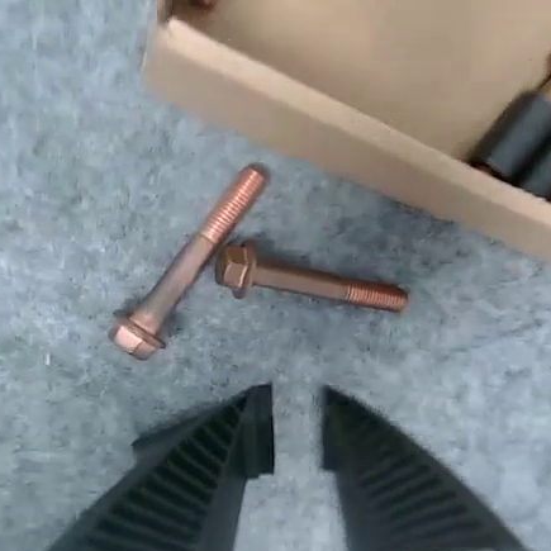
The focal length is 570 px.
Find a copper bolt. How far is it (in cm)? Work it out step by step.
Location: (136, 332)
Edges: (125, 351), (265, 184)
Size in the image = sqrt((265 - 125)**2 + (351 - 184)**2) = 218 px
Actual size ~ 7.4 cm
Depth = focal length * actual size / size in the image = 570 * 7.4 / 218 = 19.3 cm
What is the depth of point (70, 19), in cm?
17.8
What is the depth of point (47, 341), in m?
0.192
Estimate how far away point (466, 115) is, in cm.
22.4
